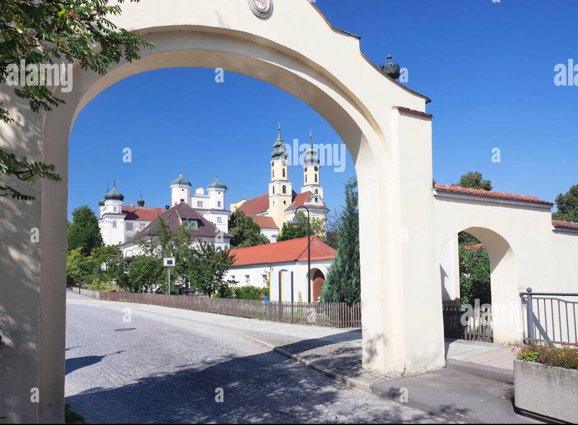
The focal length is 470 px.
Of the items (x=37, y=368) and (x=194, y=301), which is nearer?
(x=37, y=368)

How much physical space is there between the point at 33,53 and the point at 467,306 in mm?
10936

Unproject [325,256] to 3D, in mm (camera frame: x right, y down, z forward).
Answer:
(2480, 2874, 31350)

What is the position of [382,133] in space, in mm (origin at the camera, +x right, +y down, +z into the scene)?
(1825, -1553, 8974)

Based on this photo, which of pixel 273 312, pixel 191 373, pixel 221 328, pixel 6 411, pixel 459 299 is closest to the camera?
pixel 6 411

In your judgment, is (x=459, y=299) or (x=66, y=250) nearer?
(x=66, y=250)

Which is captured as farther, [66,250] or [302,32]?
[302,32]

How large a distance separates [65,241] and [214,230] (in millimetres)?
56033

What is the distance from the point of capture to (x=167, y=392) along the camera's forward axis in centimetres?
822

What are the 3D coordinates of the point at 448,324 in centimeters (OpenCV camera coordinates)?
(410, 285, 1198)

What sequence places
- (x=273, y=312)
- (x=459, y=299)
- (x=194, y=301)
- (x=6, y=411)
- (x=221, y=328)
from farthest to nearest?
(x=194, y=301) > (x=273, y=312) > (x=221, y=328) > (x=459, y=299) > (x=6, y=411)

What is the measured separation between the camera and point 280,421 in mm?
6331

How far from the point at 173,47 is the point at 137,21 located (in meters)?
0.70

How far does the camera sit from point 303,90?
350 inches

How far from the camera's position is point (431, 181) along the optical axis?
9450 mm

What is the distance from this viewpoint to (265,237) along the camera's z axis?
247 ft

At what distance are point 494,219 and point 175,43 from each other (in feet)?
24.5

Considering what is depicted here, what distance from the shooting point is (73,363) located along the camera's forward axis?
1158 centimetres

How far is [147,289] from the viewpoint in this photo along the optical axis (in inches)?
1484

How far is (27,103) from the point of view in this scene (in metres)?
5.58

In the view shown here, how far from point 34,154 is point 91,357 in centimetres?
827

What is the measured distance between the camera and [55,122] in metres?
6.09
